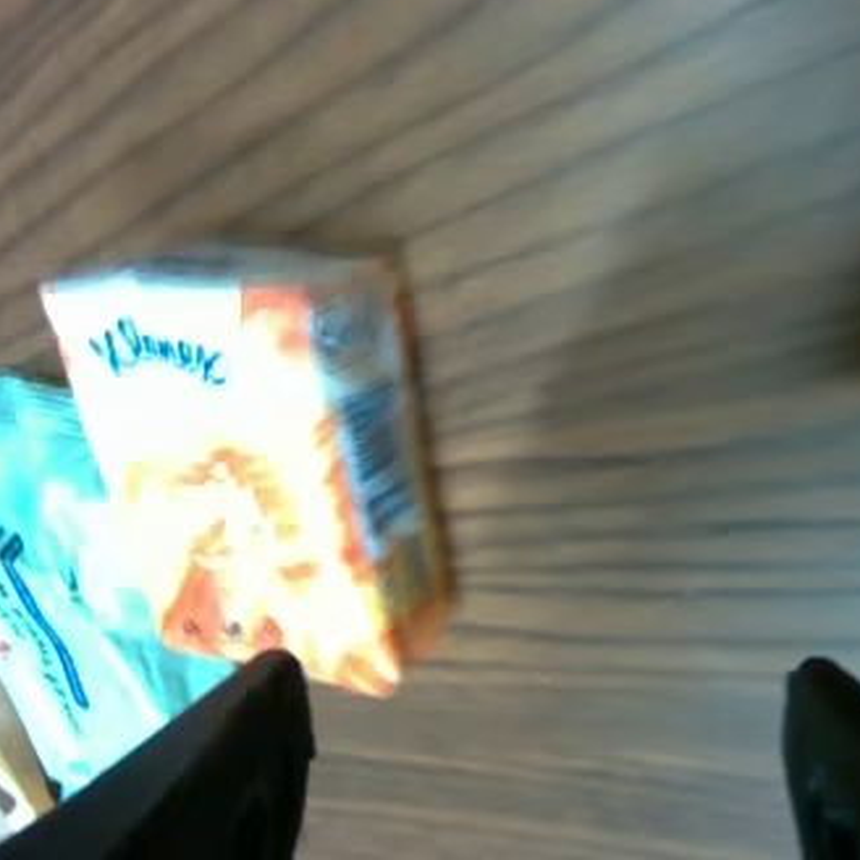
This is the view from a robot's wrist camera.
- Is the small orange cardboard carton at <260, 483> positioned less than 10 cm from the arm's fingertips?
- Yes
